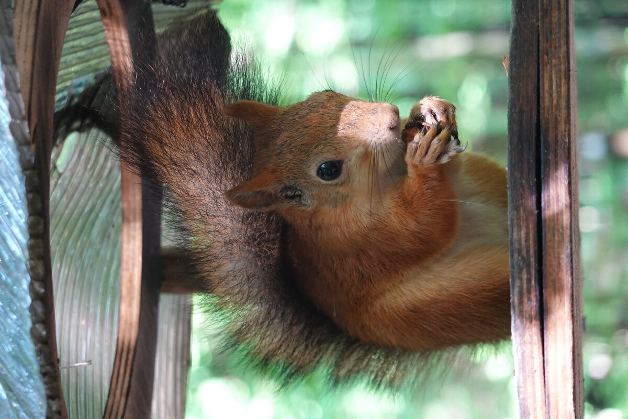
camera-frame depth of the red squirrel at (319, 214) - 0.30 meters.
